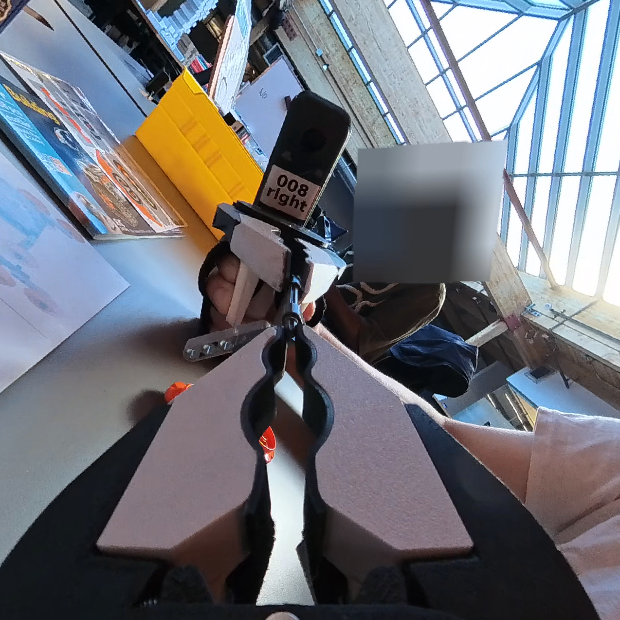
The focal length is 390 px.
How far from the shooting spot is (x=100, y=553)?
57 millimetres

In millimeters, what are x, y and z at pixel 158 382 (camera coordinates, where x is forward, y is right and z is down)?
(204, -82, 41)

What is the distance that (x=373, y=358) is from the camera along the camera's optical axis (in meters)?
1.313

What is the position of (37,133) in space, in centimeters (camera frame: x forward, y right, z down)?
(26.6, -17.8, -11.1)

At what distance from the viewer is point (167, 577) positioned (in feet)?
0.176

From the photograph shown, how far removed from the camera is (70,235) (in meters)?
0.223

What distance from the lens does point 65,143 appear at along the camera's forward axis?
0.997 feet

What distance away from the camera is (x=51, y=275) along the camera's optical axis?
184mm

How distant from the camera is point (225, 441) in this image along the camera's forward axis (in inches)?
3.19

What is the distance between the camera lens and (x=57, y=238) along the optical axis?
0.211m

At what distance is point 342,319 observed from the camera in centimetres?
122.4

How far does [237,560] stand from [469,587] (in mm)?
42

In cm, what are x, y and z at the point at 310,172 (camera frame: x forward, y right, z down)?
(30.3, -0.1, -9.6)
